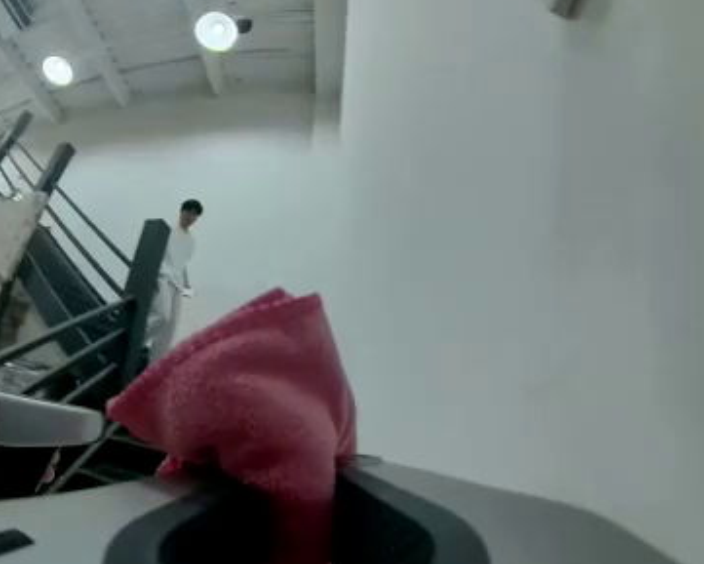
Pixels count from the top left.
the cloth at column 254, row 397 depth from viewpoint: 3.1 inches.
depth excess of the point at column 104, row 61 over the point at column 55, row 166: 37.6 inches.
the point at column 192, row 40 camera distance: 123.1 inches.
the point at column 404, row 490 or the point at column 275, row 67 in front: The point at column 404, row 490.
